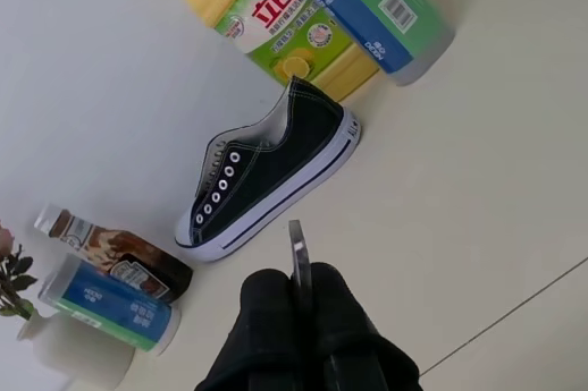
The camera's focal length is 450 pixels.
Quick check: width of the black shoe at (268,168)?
around 4 in

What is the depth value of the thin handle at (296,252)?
around 3 in

